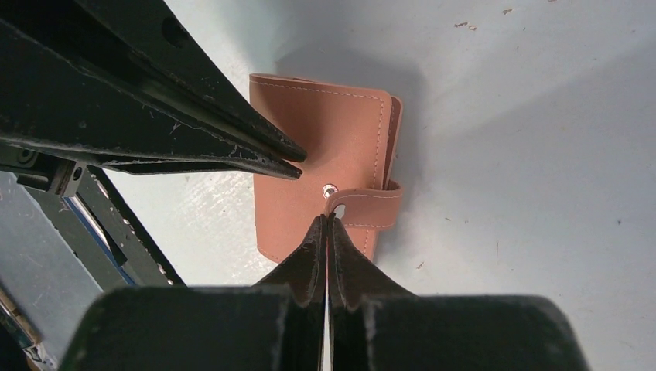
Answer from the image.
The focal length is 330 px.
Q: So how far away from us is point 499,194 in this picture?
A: 152 millimeters
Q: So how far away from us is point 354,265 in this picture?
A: 91 millimeters
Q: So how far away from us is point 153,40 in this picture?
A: 92 millimeters
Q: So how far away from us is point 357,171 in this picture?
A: 155 millimeters
